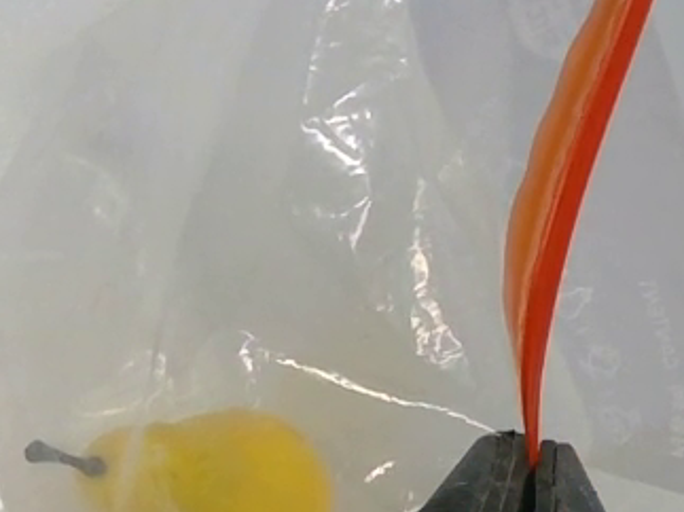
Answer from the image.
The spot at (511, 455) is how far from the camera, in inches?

5

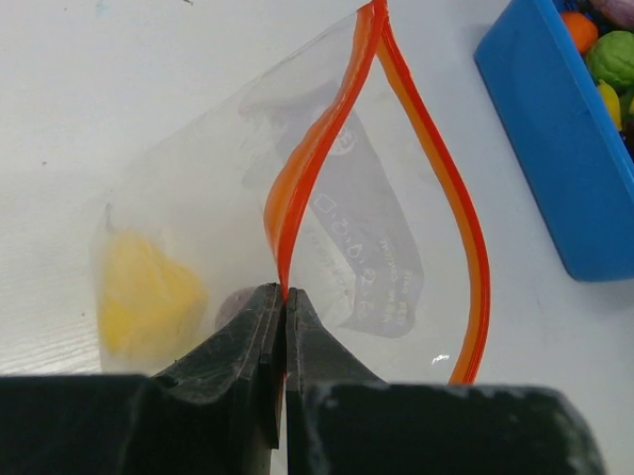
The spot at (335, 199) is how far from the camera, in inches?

18

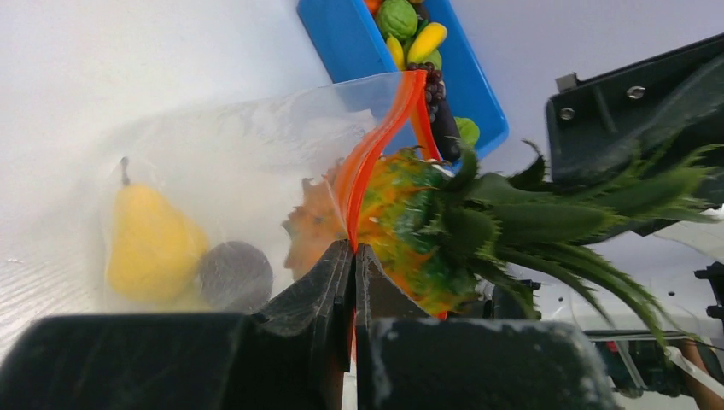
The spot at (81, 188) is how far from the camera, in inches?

13

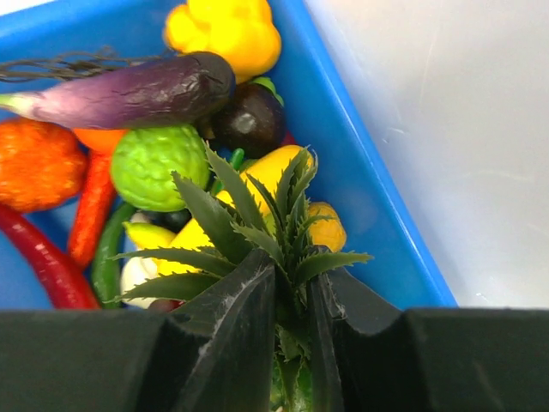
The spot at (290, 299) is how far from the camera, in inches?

5

